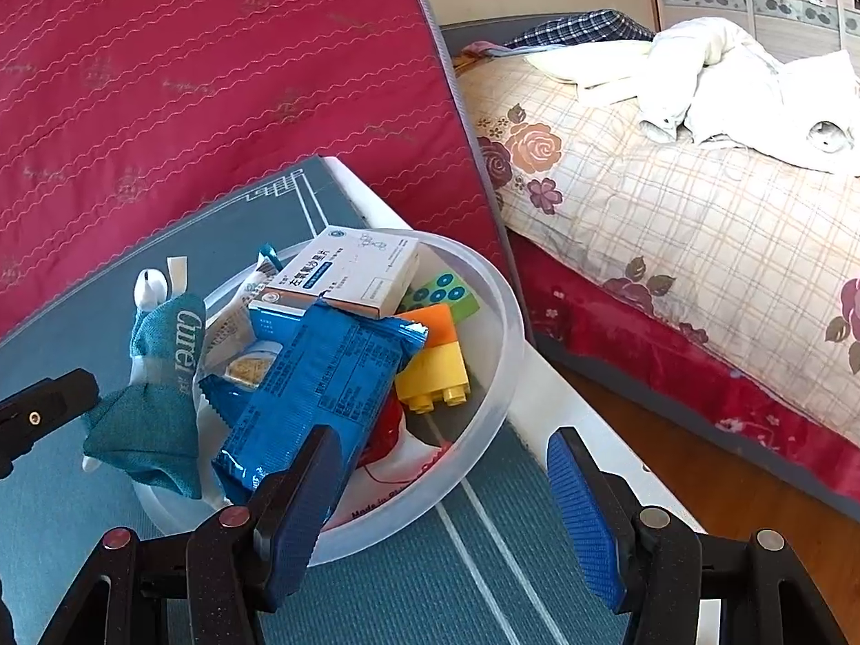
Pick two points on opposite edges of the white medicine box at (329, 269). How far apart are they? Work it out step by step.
Physical span ~ 7.0 cm
Edge pixels: (285, 265), (412, 278)
Span in the image = sqrt((412 - 285)**2 + (278 - 265)**2) = 128 px
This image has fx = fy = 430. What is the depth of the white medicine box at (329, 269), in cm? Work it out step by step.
Depth = focal length * physical span / span in the image = 430 * 7.0 / 128 = 23.5 cm
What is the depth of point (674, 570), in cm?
5.8
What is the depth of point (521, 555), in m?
0.14
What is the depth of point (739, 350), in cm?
63.1
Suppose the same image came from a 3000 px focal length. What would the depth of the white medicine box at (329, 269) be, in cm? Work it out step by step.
Depth = focal length * physical span / span in the image = 3000 * 7.0 / 128 = 164.1 cm
